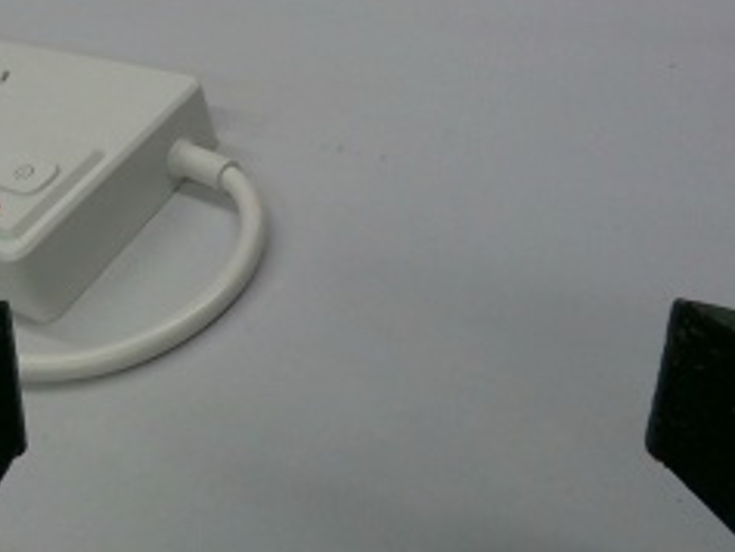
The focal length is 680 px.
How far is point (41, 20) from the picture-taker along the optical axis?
29.2cm

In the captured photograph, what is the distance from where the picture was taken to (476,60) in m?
0.246

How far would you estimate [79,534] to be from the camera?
13.4 centimetres

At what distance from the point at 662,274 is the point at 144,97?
0.496 feet

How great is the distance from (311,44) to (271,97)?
0.037 m

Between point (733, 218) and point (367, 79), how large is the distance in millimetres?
122

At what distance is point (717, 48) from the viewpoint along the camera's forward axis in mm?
243

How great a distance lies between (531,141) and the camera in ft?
0.702

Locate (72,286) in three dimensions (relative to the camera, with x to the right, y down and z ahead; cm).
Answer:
(-8.0, 0.3, 17.4)

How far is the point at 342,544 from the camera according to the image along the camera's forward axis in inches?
5.25

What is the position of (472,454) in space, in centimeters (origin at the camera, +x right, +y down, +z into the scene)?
(2.1, 3.7, 14.6)

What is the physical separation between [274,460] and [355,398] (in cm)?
2.3

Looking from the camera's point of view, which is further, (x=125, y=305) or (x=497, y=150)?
(x=497, y=150)

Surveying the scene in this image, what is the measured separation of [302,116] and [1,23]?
6.85 inches

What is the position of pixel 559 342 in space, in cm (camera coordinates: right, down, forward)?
(4.4, 1.5, 16.4)

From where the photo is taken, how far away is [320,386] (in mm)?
158

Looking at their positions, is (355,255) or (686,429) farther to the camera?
(355,255)

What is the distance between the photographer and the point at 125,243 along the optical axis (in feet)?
0.624

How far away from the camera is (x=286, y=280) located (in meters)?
0.180

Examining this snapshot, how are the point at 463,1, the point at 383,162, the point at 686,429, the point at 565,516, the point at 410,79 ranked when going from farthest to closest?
the point at 463,1, the point at 410,79, the point at 383,162, the point at 565,516, the point at 686,429

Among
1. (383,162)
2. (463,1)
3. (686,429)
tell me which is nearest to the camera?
(686,429)

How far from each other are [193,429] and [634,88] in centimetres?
17.5

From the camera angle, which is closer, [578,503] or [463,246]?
[578,503]
